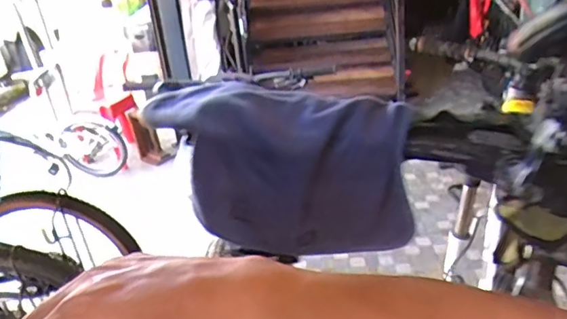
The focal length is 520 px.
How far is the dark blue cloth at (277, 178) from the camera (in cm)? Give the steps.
Endpoints: (141, 115), (412, 115)
Real span ≈ 26.1 cm
Span in pixels = 412 - 141 = 271 px
Depth = focal length · real span / span in pixels = 520 · 26.1 / 271 = 50.1 cm
